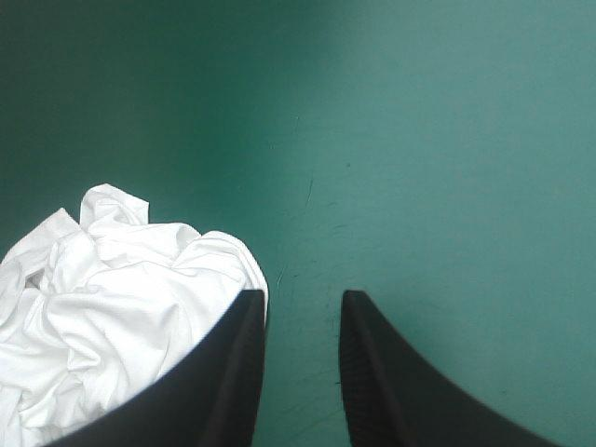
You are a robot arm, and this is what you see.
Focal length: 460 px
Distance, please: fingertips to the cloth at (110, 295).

33.0 centimetres

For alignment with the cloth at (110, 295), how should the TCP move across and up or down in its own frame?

left by 16.5 centimetres, down by 14.6 centimetres

